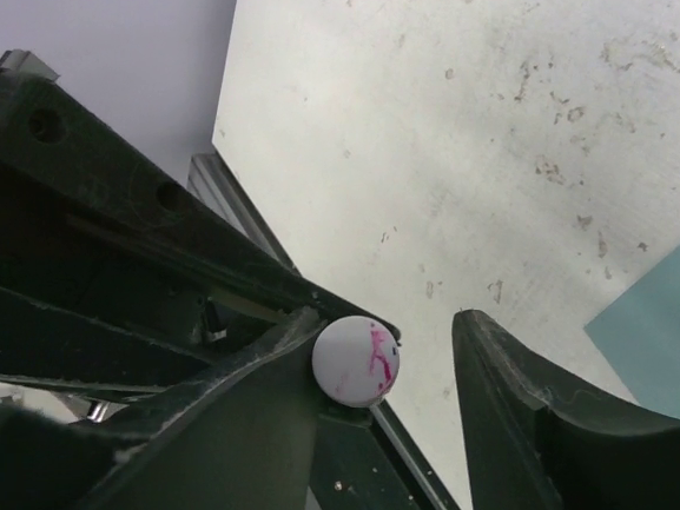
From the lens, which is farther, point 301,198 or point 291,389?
point 301,198

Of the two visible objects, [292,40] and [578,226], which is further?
[292,40]

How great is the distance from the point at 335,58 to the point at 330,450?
0.351 metres

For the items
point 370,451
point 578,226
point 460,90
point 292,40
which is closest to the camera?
point 578,226

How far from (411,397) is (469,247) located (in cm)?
13.1

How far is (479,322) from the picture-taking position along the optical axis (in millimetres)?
123

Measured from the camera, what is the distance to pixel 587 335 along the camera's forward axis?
25.5cm

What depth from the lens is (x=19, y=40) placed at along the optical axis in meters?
0.562

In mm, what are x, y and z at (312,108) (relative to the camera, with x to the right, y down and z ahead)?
(-23, -133, 472)

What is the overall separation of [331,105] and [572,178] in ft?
0.806

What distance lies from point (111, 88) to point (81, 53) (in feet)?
0.159

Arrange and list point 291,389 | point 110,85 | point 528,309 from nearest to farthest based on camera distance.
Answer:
point 291,389
point 528,309
point 110,85

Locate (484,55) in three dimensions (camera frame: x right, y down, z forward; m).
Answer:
(0.088, -0.120, 0.300)

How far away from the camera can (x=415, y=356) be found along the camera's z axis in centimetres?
37.5

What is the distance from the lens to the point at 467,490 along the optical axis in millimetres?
339

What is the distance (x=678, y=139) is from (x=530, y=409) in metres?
0.200

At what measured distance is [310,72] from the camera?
1.541 feet

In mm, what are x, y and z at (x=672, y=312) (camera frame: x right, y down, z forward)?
(151, 26, 216)

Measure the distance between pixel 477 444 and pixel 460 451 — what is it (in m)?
0.252

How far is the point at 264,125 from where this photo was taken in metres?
0.559

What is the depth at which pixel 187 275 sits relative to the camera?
0.147 m

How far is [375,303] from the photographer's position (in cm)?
41.4

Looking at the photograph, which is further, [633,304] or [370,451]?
[370,451]
